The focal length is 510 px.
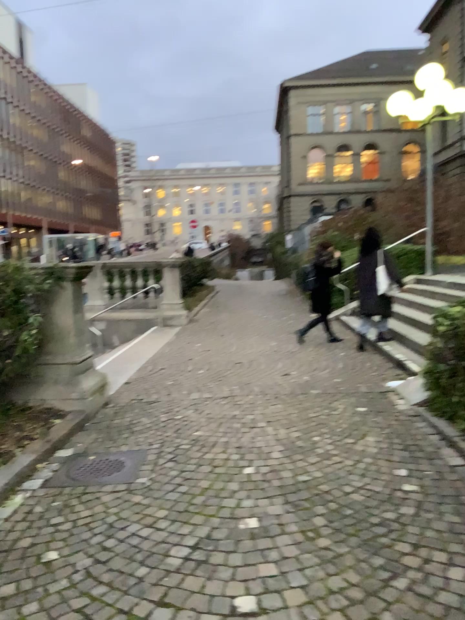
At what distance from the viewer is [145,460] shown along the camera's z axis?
143 inches

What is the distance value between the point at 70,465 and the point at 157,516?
1.05m

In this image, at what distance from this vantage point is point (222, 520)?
2.78m

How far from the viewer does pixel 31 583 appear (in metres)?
2.30

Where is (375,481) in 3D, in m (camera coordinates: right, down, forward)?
(0.89, 1.11, 3.13)

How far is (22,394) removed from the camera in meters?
4.76

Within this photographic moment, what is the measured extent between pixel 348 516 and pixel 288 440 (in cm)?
119

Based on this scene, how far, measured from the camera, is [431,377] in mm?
4375

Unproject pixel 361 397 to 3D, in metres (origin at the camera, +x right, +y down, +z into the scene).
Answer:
(1.27, 0.92, 4.98)

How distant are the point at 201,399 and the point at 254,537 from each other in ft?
8.00

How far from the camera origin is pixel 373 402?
4805 mm

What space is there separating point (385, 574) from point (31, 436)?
3.06 m

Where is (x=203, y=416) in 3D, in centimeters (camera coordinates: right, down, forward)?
(-25, 101, 453)

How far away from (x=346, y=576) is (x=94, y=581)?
44.1 inches

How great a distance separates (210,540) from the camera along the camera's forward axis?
2592mm

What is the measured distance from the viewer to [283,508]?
2.87m

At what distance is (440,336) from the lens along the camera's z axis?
450 cm
